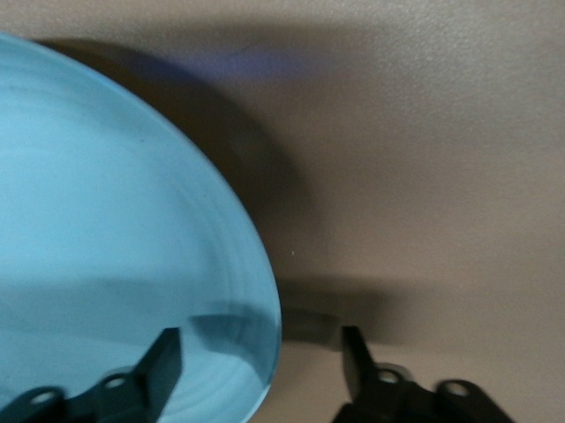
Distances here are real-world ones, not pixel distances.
Input: How far off is the point at <491, 196> from the point at <406, 82>? No need to be exact. Tell me briefly.
Output: Best guess: 5 centimeters.
Input: Depth of the point at <47, 176> from the viewer? No need to be exact. Answer in a sentence.
Output: The camera is 13 centimeters from the point at <47, 176>.
Input: If you measured from the camera, would the point at <406, 82> or the point at <141, 337> be closer? Tell me briefly.
Output: The point at <406, 82>, it seems.
Input: Give me the range from the camera to the point at <491, 196>. No need to be exact. Answer in a sentence.
Output: It's about 13 centimeters away.
Input: what depth is the point at <418, 289> at
No need to be exact. Tell me briefly.
Output: Maybe 14 centimeters.
